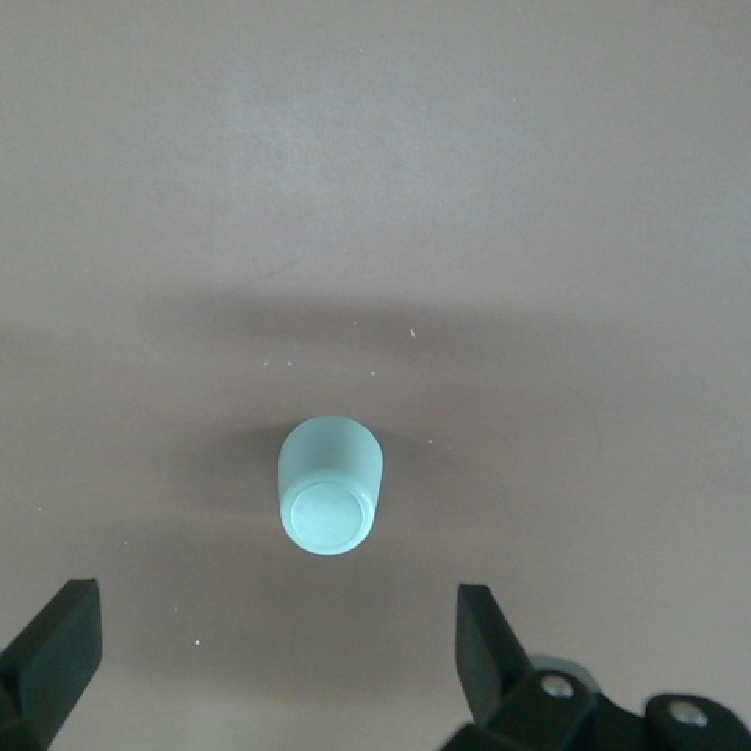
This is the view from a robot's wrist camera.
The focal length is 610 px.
In this picture, the sage green cup @ (x=330, y=485) is left of the gripper or right?

right

How far does the arm still need to advance before the fingertips are even with the sage green cup @ (x=330, y=485)? In cm, please.

19.3 centimeters

